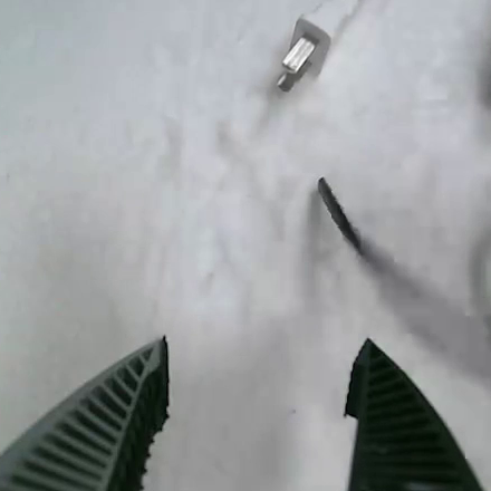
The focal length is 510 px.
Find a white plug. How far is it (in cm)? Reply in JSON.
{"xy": [317, 28], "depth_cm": 15.1}
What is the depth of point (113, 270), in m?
0.170
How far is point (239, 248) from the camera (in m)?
0.159
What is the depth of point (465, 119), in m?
0.148
